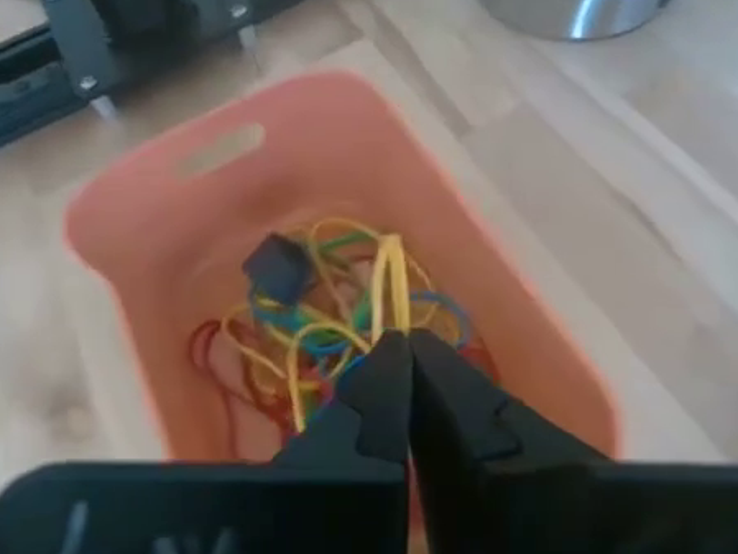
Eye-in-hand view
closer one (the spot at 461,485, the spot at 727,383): the spot at 461,485
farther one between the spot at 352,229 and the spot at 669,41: the spot at 669,41
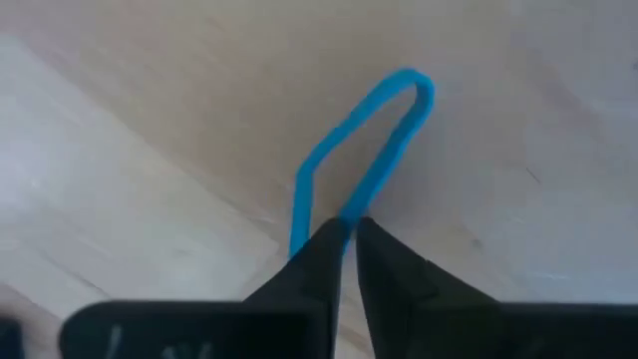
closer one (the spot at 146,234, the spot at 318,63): the spot at 318,63
